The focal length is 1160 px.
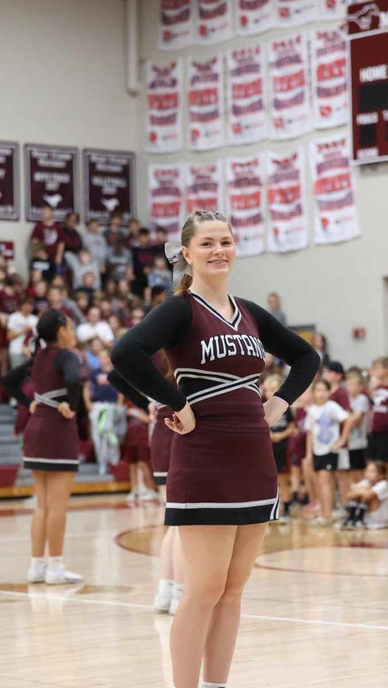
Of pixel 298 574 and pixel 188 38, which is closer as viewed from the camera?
pixel 298 574

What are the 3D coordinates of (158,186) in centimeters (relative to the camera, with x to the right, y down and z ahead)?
(-69, -306, 2258)

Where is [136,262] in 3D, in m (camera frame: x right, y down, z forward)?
(-1.05, -1.48, 21.00)

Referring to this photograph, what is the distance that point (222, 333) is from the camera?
4.06 m

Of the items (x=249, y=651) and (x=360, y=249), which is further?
(x=360, y=249)

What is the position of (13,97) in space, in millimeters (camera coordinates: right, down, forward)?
(-3355, -4586, 21578)

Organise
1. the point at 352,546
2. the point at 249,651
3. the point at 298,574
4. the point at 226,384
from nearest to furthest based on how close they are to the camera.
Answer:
the point at 226,384 → the point at 249,651 → the point at 298,574 → the point at 352,546

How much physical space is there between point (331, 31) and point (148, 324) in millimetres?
16048

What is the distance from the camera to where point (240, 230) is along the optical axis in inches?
819

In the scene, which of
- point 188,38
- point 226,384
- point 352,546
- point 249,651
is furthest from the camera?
point 188,38

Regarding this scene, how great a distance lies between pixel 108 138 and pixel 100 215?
5.11 ft

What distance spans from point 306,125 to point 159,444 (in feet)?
44.0

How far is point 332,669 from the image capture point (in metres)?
5.36

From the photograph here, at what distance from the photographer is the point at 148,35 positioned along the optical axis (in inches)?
894

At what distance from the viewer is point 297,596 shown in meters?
7.54

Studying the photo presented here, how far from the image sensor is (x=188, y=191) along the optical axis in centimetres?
2197

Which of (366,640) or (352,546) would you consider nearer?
(366,640)

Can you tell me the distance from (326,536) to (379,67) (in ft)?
27.6

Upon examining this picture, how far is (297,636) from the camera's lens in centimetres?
616

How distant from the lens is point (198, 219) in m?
4.22

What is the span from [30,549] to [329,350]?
9406 millimetres

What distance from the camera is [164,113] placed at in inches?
885

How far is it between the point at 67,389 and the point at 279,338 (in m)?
3.91
